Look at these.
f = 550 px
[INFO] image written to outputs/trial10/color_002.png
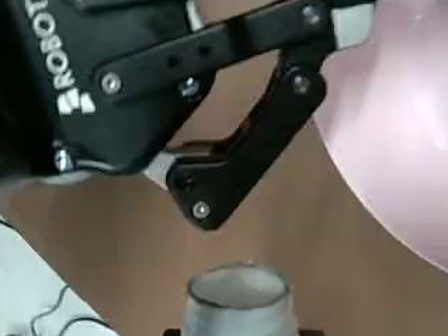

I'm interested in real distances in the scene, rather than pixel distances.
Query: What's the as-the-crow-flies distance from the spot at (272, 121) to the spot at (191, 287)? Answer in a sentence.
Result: That's roughly 50 mm.
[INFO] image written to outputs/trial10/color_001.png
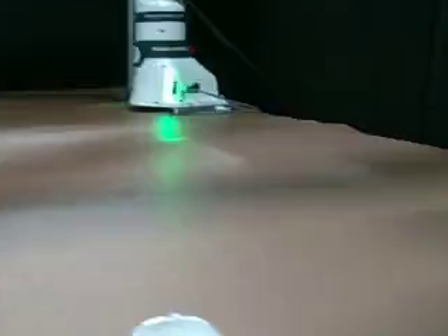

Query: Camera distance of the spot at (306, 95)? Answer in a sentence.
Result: I'd say 1095 mm.
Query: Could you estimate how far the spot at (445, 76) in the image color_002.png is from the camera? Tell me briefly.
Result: About 206 mm from the camera.
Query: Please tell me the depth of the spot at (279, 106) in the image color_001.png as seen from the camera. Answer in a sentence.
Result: The spot at (279, 106) in the image color_001.png sits about 1179 mm away.
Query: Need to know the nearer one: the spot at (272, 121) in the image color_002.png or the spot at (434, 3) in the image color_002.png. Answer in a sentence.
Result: The spot at (272, 121) in the image color_002.png is nearer.
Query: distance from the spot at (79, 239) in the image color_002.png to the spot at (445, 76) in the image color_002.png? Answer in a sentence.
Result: I'd say 600 mm.
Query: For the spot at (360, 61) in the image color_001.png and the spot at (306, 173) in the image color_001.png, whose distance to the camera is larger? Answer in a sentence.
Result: The more distant is the spot at (360, 61) in the image color_001.png.
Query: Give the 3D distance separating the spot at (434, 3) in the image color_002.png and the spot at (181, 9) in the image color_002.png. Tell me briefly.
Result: About 106 mm.
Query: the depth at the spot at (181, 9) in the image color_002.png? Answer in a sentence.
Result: I'd estimate 143 mm.
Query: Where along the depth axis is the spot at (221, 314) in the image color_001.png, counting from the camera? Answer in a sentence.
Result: The depth is 294 mm.
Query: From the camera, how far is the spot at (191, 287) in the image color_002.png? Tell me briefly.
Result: Around 137 mm.
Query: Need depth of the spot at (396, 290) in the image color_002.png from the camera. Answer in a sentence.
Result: Its depth is about 384 mm.
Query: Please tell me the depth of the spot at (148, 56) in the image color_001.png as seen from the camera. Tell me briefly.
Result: Depth: 1170 mm.
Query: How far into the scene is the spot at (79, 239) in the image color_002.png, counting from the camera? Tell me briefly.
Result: 725 mm, roughly.
